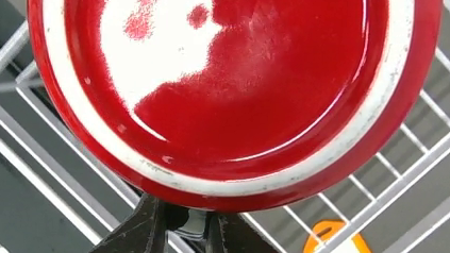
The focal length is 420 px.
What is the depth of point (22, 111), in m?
0.34
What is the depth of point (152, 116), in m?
0.10
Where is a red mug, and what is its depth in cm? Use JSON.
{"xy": [234, 28], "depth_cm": 9.7}
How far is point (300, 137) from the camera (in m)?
0.10
